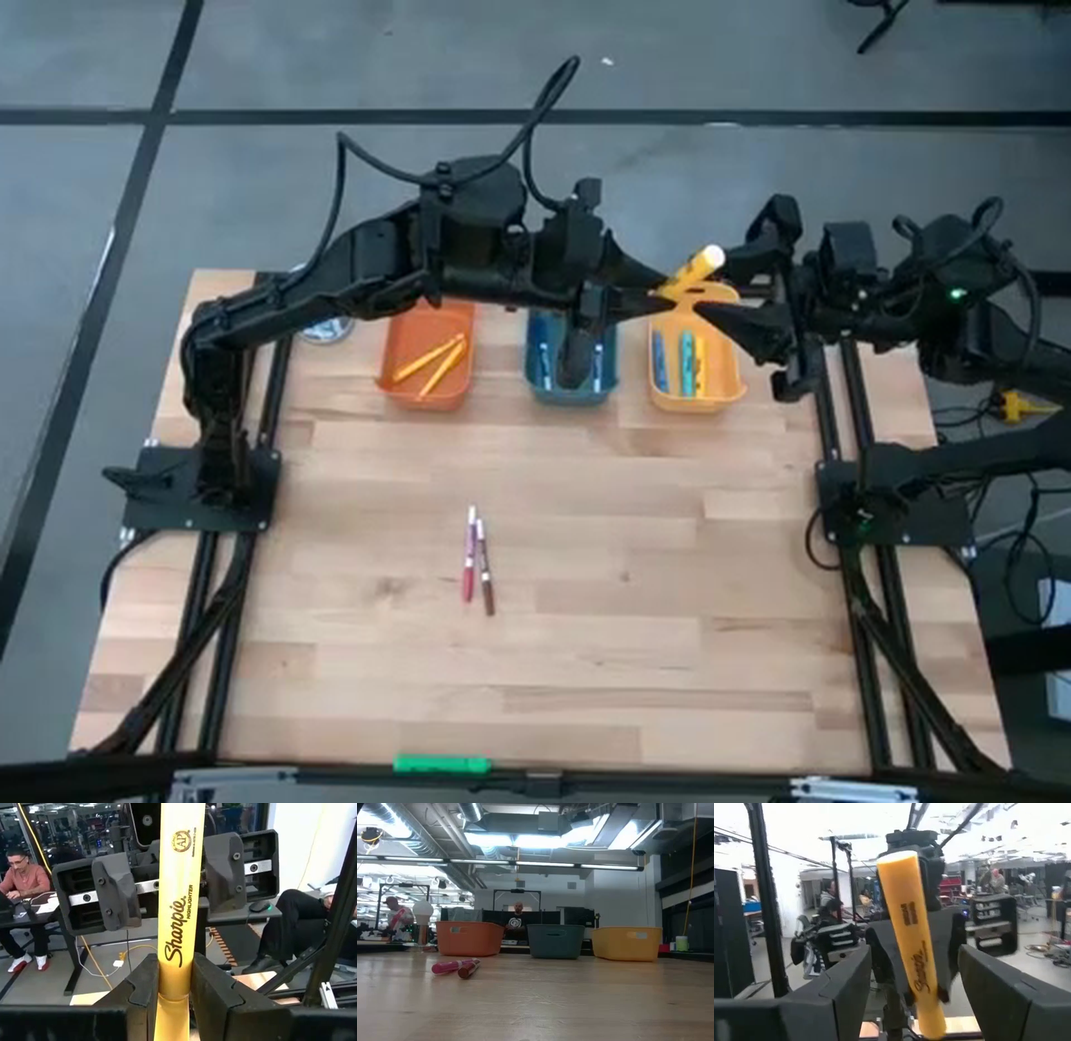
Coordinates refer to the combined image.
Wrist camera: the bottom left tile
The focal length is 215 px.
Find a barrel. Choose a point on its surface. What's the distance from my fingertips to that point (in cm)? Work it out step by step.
Where the fingertips would meet: at (173, 961), depth ≈ 11.0 cm
Barrel: at (173, 985), depth ≈ 9.2 cm
Ahead = object depth − fingertip depth = 9.2 − 11.0 = -1.8 cm
Right of the fingertips ≈ -0.2 cm
Down from the fingertips ≈ 0.7 cm
Total distance = √(ahead² + right² + down²) = √((-1.8)² + (-0.2)² + 0.7²) = 1.9 cm
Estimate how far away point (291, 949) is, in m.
1.19
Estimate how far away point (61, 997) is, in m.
1.92
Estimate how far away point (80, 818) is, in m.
3.01
